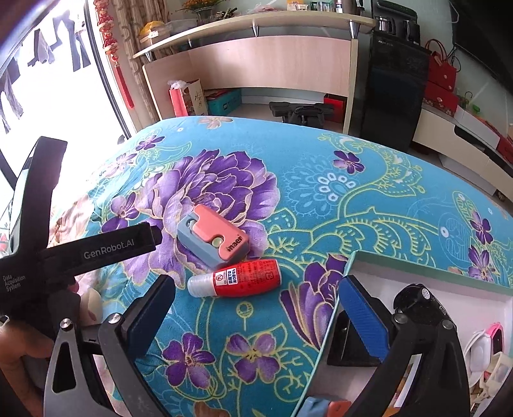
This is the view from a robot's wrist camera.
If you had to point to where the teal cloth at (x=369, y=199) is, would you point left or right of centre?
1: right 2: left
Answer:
1
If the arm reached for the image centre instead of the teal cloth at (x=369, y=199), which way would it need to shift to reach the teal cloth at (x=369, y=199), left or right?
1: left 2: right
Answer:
2
